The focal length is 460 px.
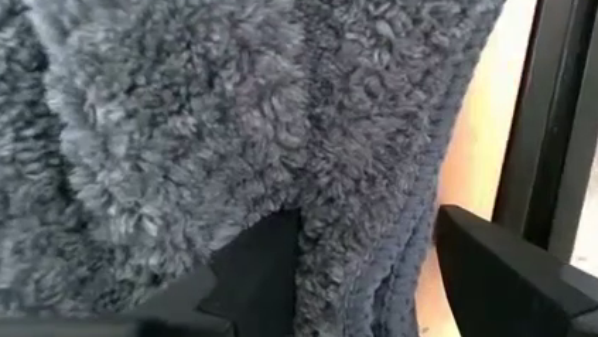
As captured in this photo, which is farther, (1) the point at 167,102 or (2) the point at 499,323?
(1) the point at 167,102

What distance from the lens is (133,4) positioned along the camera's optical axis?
10.1cm

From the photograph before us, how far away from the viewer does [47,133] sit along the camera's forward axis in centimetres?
11.2

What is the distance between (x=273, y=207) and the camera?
10.3 cm

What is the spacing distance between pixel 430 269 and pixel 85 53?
93mm

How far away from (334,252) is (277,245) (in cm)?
1.8

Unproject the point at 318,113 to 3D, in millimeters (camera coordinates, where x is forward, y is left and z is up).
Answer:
(98, -4, 12)

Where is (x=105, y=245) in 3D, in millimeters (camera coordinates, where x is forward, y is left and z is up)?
(111, 45, -18)

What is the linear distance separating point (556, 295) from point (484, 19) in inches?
2.18

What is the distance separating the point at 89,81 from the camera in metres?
0.104

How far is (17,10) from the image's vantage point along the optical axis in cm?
10.8

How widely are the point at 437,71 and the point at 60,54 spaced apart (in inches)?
3.26

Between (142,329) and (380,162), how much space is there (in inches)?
2.67

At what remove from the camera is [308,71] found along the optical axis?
9.8 cm

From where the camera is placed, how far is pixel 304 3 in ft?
0.320

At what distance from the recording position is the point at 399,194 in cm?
9.6

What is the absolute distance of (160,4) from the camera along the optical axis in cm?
10.0

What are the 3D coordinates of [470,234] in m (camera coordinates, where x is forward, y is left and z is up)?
(0.087, -0.033, -0.013)

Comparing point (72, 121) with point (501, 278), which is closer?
point (501, 278)

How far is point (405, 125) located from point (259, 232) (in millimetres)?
37
